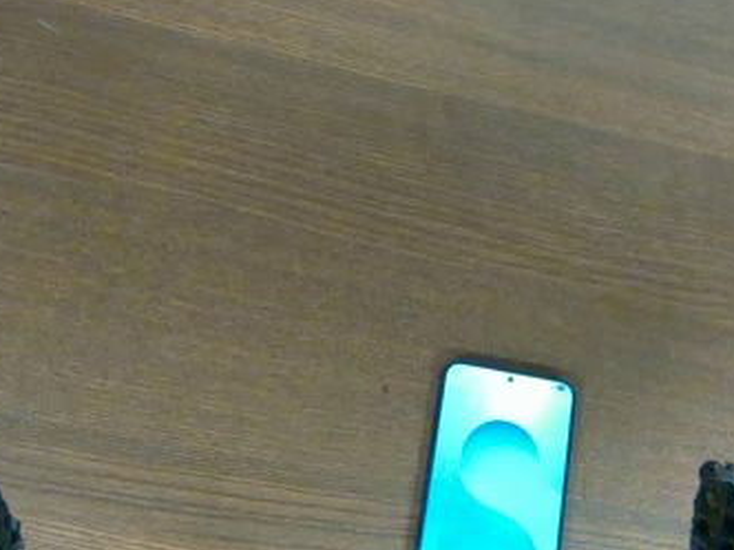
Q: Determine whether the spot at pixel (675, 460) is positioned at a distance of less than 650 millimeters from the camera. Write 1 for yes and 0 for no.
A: 1
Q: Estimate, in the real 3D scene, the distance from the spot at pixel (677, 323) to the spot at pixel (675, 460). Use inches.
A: 3.1 inches
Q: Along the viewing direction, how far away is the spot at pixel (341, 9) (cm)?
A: 44.1 centimeters
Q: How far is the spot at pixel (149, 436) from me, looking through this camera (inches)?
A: 14.7 inches
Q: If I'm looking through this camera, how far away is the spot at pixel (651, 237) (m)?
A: 0.437 meters
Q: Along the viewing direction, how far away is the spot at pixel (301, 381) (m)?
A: 0.390 meters
